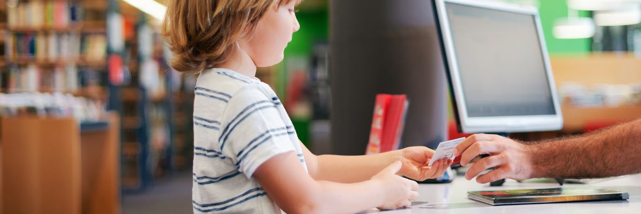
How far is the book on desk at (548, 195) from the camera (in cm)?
106.2
